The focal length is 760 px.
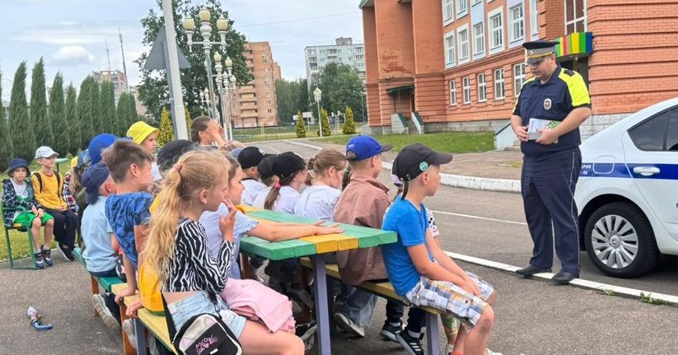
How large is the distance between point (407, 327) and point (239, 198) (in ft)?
4.56

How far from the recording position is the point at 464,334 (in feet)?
14.4

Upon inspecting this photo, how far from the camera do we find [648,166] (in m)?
6.45

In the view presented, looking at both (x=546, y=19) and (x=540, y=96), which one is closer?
(x=540, y=96)

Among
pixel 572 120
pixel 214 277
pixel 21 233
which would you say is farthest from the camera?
pixel 21 233

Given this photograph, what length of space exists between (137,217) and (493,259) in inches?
177

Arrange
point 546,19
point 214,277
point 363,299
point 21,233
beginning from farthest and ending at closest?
point 546,19 > point 21,233 > point 363,299 > point 214,277

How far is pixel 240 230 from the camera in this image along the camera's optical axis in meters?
4.13

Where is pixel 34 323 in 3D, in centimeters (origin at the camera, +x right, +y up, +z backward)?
(-261, -125, -658)

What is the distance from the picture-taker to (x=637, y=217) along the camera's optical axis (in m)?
6.59

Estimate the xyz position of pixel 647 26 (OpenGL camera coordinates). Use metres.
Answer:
(8.60, 4.20, -21.06)

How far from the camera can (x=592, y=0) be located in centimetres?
2105

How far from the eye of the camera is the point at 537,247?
697 centimetres

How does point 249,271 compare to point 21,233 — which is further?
point 21,233

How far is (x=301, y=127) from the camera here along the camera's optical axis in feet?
255

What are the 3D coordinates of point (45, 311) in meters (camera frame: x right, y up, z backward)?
(-2.73, -1.25, -7.15)

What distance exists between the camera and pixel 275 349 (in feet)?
11.7

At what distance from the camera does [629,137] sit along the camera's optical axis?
6.71 m

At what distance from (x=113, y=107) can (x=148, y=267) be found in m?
57.7

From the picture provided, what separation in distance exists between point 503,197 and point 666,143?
317 inches

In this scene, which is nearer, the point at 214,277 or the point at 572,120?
the point at 214,277

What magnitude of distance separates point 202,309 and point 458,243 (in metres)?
6.03

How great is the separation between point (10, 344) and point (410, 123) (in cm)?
5217
